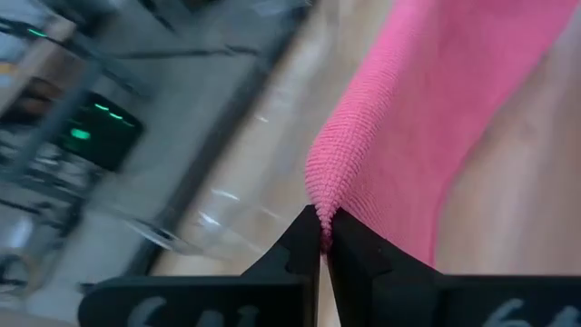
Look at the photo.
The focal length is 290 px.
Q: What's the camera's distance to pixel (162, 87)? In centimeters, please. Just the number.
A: 272.4
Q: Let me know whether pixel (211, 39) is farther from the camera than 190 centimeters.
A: Yes
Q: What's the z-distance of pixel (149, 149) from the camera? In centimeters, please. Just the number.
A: 231.9
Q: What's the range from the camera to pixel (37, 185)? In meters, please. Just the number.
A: 2.228
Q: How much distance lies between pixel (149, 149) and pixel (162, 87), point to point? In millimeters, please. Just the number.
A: 728
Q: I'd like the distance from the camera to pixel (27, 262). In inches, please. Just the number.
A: 94.5
